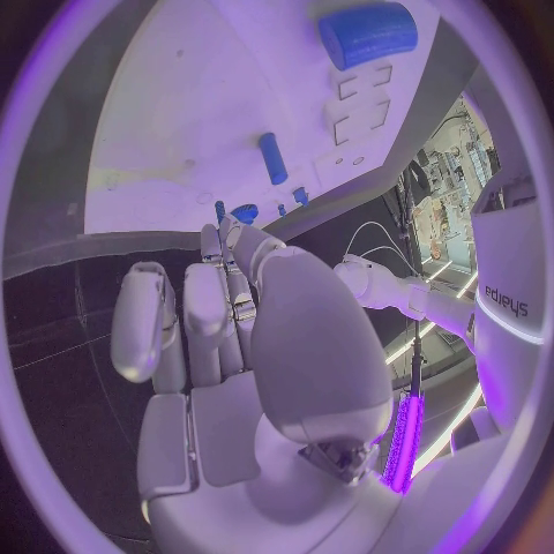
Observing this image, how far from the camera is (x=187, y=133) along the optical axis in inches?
3.71

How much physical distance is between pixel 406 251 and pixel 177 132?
90.5cm

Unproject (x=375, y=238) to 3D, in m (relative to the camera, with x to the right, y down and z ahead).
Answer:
(0.514, -0.153, 0.663)

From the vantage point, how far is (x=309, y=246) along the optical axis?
0.798 m

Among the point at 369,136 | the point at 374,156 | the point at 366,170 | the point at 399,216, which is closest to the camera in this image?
the point at 369,136

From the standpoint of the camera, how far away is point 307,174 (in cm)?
23.5

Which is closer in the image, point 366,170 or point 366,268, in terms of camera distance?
point 366,170

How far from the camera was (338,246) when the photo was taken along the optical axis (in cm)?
74.0

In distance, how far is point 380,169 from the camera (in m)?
0.301

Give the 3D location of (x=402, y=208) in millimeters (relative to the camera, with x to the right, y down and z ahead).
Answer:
(663, -279, 600)

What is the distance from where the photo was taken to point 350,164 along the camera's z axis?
0.237m

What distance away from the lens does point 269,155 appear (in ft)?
0.413

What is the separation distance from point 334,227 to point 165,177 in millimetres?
750

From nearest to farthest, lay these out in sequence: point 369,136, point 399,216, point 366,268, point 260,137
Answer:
point 260,137
point 369,136
point 366,268
point 399,216

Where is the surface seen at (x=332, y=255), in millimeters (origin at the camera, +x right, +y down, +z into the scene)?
(314, -87, 760)

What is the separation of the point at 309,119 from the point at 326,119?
21mm

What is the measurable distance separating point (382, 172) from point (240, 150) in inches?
15.88

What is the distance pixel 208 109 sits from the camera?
3.33 inches

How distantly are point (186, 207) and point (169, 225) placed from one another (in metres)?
0.050

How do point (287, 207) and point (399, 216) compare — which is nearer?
point (287, 207)

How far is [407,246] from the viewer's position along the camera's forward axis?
23.36 inches

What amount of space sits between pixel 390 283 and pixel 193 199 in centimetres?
50.0

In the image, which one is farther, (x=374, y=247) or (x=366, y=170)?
(x=374, y=247)
